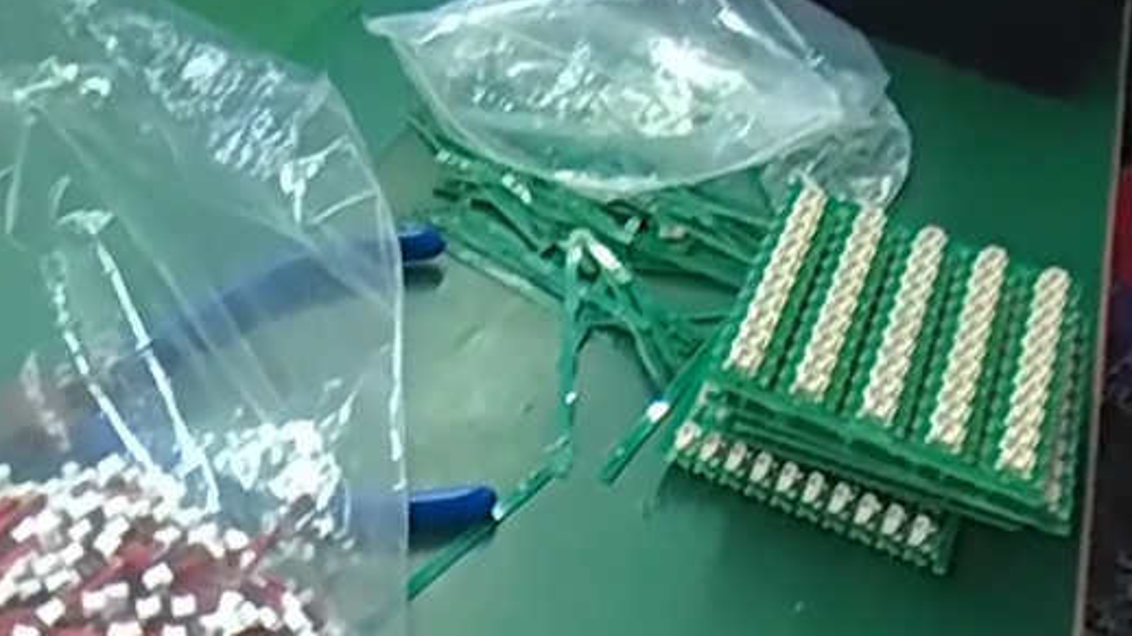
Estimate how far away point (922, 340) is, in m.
0.345
